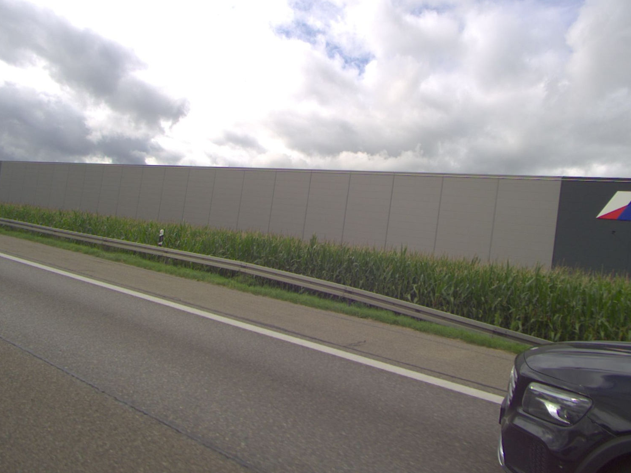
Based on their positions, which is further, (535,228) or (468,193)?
(468,193)

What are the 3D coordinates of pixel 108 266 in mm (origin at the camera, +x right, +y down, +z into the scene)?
(-6447, 902, 13414)

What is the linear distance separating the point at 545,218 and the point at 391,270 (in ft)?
150

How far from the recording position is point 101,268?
12.4 m

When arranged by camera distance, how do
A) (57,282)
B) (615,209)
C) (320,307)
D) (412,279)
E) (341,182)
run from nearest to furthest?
(57,282)
(320,307)
(412,279)
(615,209)
(341,182)

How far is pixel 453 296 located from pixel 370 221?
167ft

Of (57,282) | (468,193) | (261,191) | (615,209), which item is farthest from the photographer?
(261,191)

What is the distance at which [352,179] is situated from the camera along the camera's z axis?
65622 mm

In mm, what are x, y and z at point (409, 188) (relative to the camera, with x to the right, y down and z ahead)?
(13660, -6696, 60364)

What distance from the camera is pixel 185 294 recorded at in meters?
9.46

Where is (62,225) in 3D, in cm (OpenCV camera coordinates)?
(-1416, -58, 2426)

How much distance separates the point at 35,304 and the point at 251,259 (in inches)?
390

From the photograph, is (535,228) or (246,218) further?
(246,218)

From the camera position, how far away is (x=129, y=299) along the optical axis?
7.96 meters

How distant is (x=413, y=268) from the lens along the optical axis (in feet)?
41.7

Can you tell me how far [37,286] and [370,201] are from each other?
188ft

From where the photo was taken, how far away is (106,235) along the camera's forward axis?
21889mm

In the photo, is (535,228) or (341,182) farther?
(341,182)

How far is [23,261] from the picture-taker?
11231 millimetres

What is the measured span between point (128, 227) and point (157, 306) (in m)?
14.8

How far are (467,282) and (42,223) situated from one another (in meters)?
24.5

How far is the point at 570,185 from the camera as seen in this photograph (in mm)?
49357

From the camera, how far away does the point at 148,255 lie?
19.9 m
